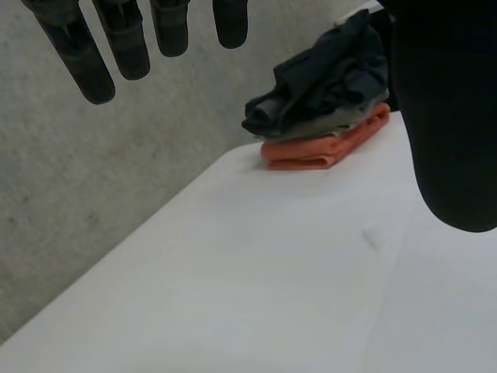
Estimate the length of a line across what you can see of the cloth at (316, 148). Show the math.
Actual span ≈ 22.8 cm
Edge pixels: (268, 165), (383, 125)
Span in the image = √((383 - 268)² + (165 - 125)²) = 122 px
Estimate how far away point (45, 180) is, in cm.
64.0
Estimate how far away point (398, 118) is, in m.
0.697
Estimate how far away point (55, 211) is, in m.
0.649
